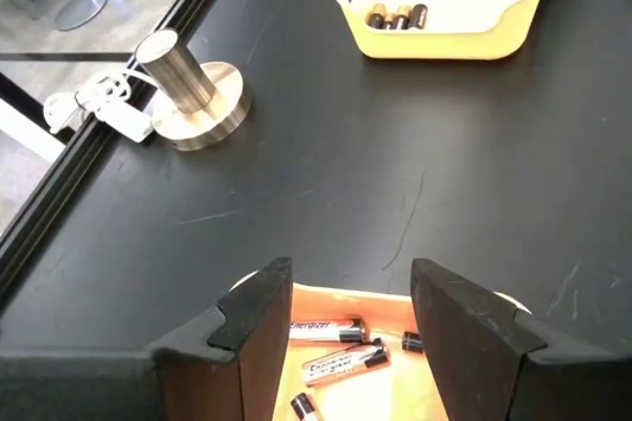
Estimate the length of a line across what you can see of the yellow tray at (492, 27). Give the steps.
Real size: about 15.7 cm
Opposite edges: (350, 26), (529, 26)
Size in pixels = 529 - 350 = 179 px
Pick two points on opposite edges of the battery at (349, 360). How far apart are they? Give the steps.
Real size: about 5.4 cm
Opposite edges: (303, 376), (385, 349)
Size in pixels = sqrt((385 - 303)^2 + (376 - 349)^2) = 86 px
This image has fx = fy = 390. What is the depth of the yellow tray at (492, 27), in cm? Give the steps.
Depth = focal length * real size / size in pixels = 390 * 15.7 / 179 = 34.2 cm
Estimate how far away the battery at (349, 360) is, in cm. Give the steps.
Depth = focal length * real size / size in pixels = 390 * 5.4 / 86 = 24.5 cm
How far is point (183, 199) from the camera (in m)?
0.360
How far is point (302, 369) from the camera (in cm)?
24.2
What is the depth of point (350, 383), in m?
0.235
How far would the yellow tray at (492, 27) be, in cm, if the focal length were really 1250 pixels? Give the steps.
Depth = focal length * real size / size in pixels = 1250 * 15.7 / 179 = 109.6 cm
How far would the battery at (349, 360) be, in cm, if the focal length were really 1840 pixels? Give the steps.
Depth = focal length * real size / size in pixels = 1840 * 5.4 / 86 = 115.5 cm
